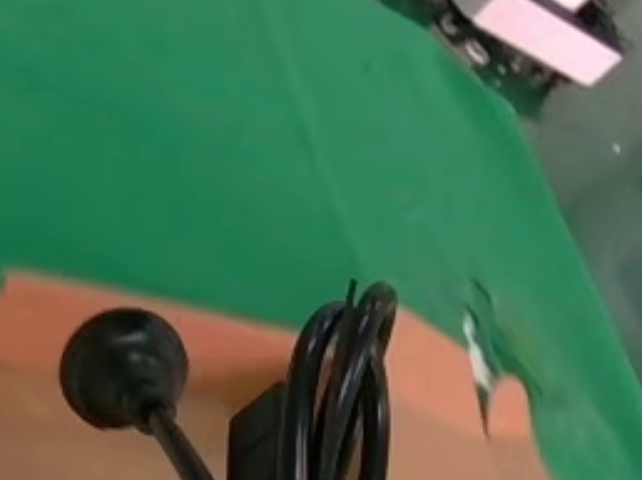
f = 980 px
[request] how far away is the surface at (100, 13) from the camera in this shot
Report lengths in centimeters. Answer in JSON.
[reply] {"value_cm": 61.4}
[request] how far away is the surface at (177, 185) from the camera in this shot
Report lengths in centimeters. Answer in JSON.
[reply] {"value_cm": 55.5}
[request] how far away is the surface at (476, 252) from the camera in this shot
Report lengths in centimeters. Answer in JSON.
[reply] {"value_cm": 74.7}
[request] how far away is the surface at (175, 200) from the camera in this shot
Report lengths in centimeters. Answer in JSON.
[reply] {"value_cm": 54.5}
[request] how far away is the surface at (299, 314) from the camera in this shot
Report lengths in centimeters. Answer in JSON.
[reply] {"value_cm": 55.6}
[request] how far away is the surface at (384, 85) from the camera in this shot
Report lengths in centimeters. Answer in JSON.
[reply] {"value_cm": 83.3}
